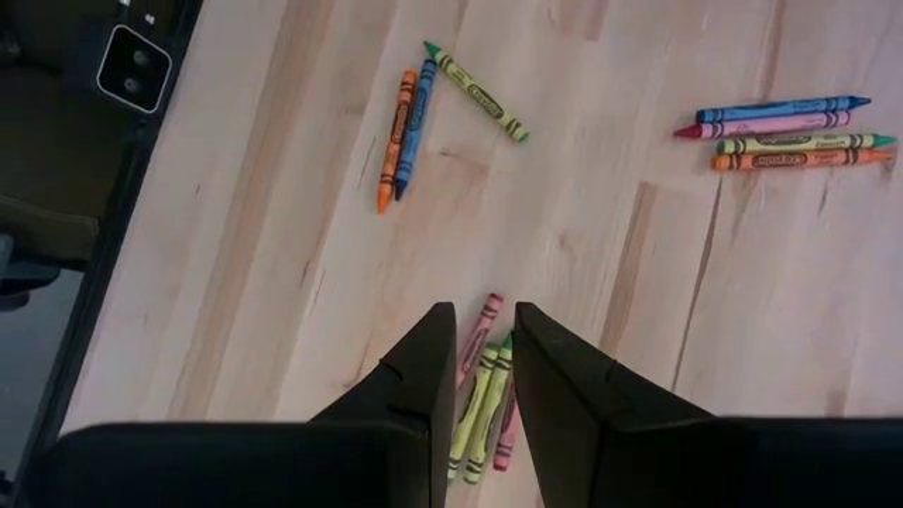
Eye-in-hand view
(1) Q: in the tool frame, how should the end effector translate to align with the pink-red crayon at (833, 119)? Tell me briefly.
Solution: Move 204 mm to the right and 35 mm up.
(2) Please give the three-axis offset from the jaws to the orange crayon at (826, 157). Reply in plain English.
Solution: 199 mm to the right, 16 mm up and 159 mm forward, relative to the hand.
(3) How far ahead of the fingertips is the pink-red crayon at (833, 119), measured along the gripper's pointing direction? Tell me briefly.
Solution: 168 mm forward.
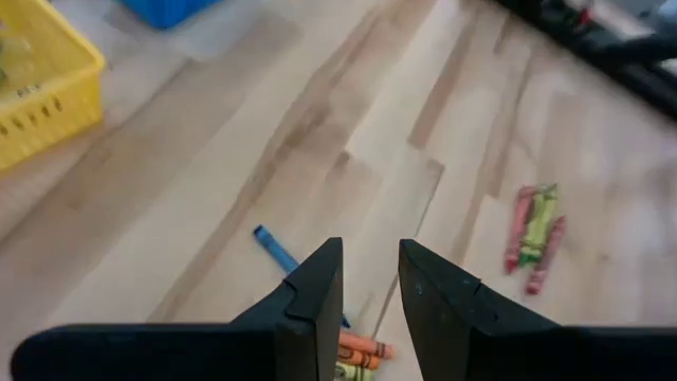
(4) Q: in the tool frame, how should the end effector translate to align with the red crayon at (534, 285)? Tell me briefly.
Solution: Move 150 mm to the right and 113 mm down.
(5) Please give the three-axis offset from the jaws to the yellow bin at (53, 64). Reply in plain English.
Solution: 209 mm to the left, 60 mm up and 152 mm forward, relative to the hand.
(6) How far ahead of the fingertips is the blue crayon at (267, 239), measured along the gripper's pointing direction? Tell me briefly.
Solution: 115 mm forward.
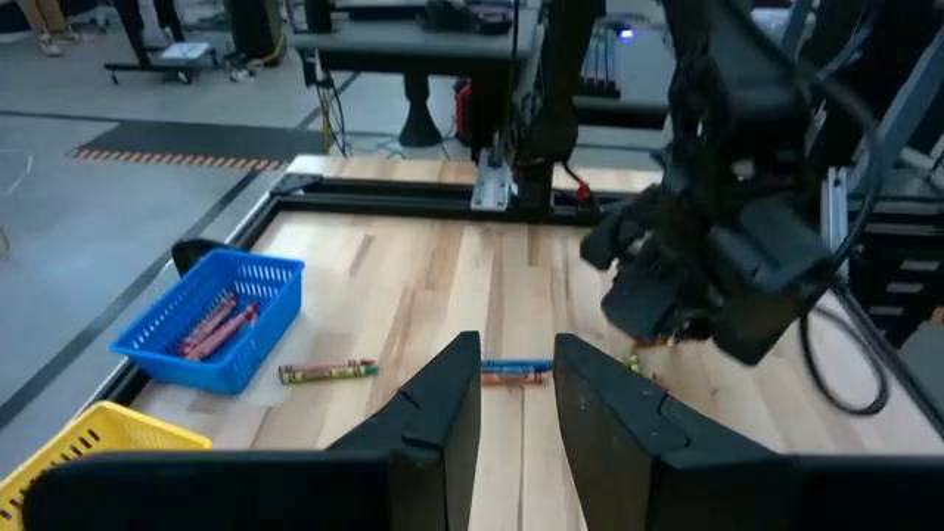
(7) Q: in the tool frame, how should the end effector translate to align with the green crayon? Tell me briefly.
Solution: Move 189 mm to the left and 194 mm down.
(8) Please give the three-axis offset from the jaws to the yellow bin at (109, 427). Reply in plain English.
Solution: 298 mm to the left, 187 mm down and 209 mm forward, relative to the hand.
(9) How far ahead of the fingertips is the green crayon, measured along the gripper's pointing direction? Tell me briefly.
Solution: 295 mm forward.
